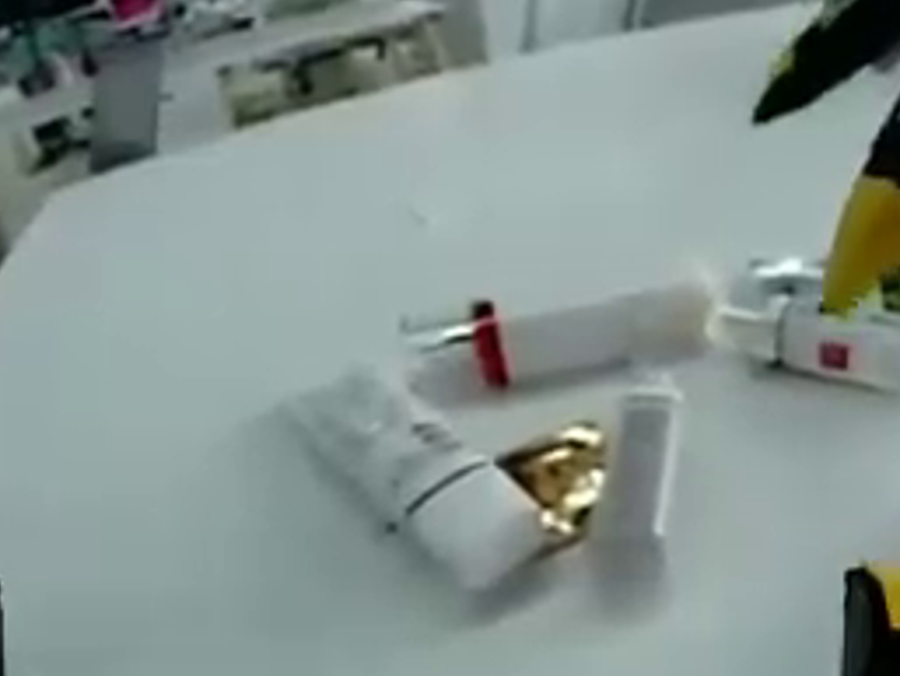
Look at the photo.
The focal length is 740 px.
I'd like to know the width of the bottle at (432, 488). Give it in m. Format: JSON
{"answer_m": 0.044}
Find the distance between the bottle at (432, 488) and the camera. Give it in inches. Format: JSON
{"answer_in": 10.7}
